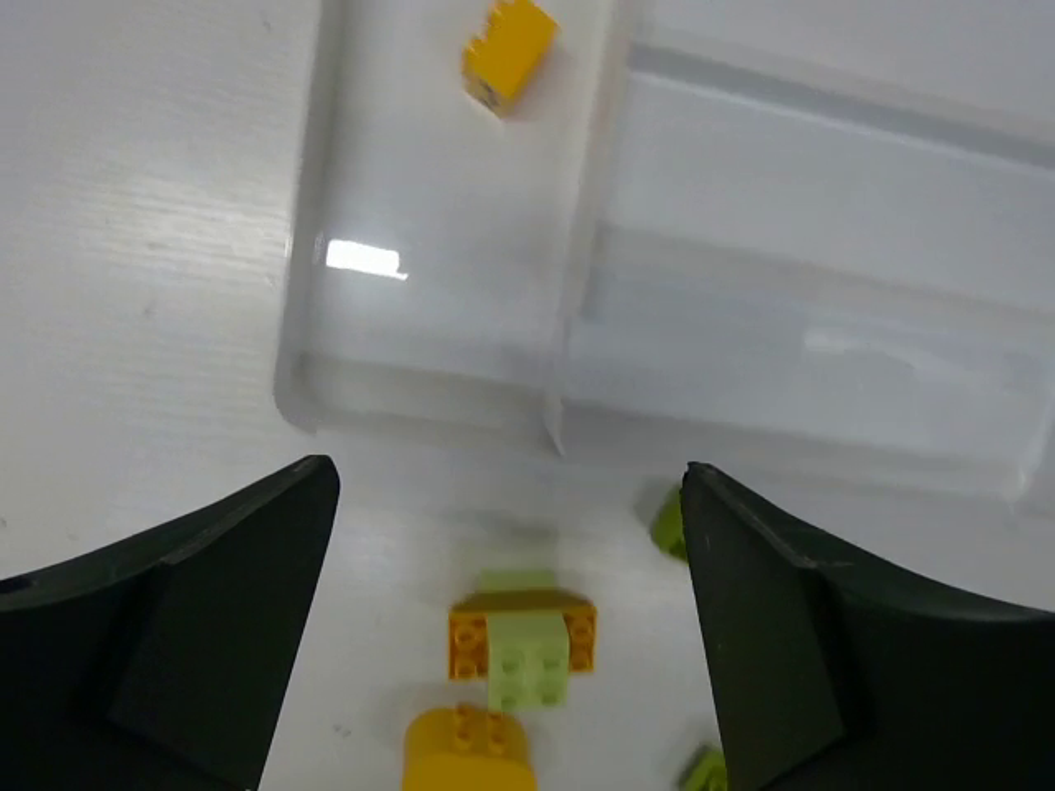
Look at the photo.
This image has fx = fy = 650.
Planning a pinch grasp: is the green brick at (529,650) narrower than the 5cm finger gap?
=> yes
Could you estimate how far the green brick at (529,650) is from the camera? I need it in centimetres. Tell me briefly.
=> Looks like 25.2cm.
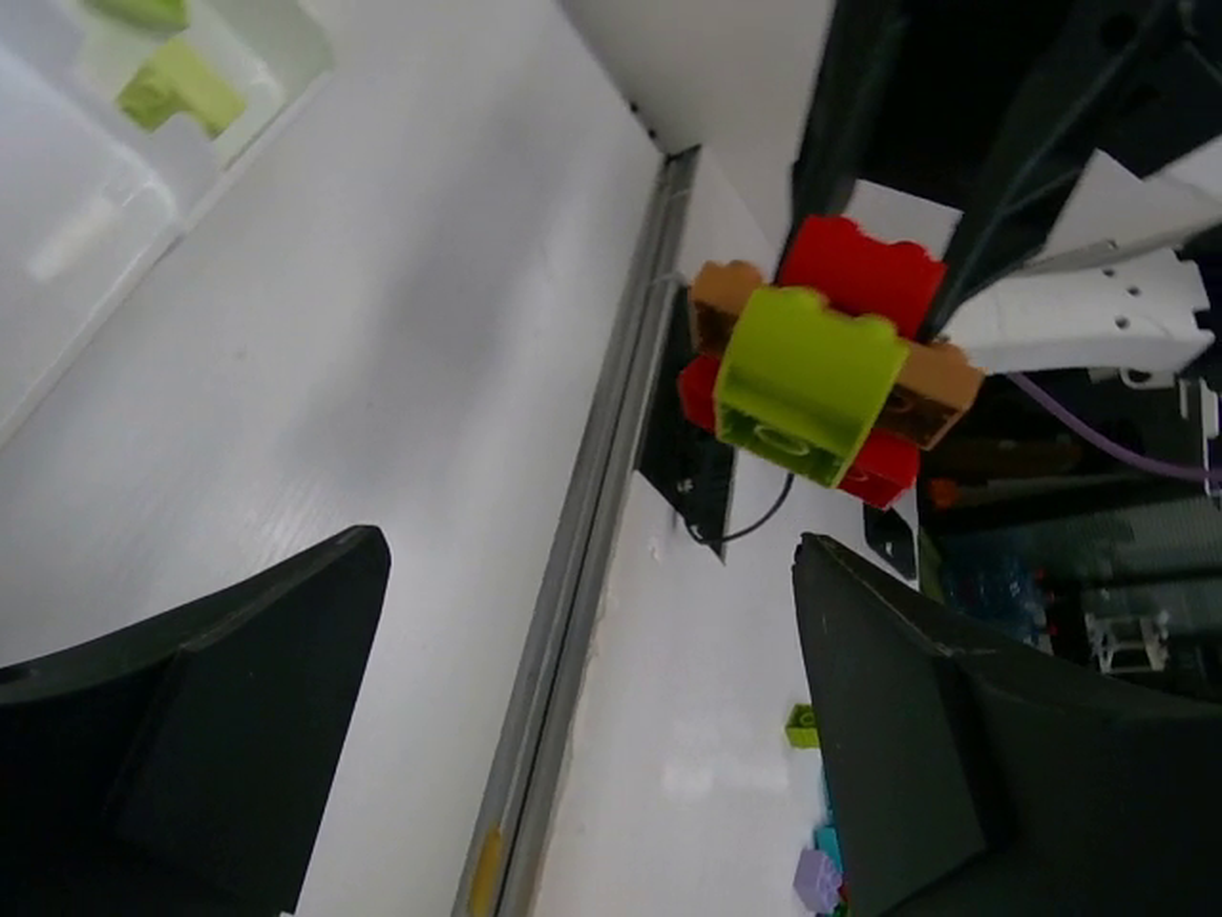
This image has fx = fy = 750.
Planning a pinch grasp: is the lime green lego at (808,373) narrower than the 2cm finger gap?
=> no
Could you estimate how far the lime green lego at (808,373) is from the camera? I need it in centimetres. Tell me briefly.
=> Looks like 14.6cm.
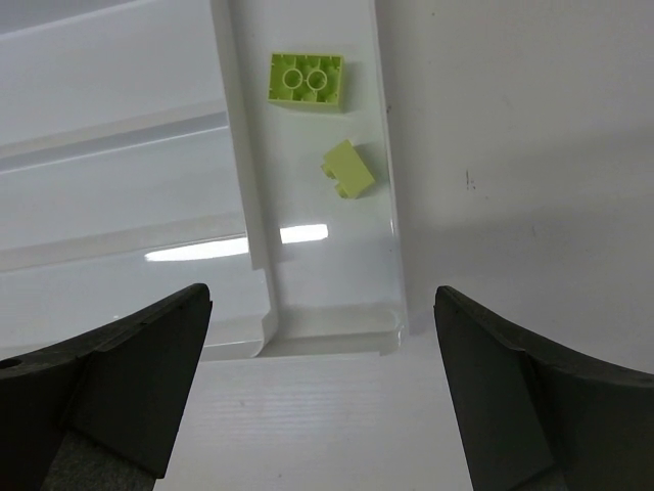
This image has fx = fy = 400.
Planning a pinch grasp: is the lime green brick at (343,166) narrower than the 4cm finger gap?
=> yes
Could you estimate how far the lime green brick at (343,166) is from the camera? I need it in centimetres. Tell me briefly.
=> Looks like 24.8cm.
